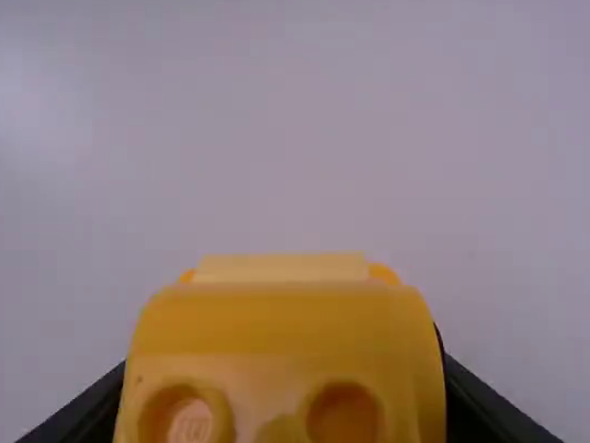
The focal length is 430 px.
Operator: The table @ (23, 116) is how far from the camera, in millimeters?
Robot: 179 mm.
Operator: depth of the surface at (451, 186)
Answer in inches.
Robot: 5 in.
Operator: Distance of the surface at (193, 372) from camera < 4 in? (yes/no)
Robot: Yes.
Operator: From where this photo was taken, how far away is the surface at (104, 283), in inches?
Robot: 5 in.
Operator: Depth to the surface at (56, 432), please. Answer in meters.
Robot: 0.06 m.
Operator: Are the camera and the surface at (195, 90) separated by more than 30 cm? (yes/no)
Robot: No.
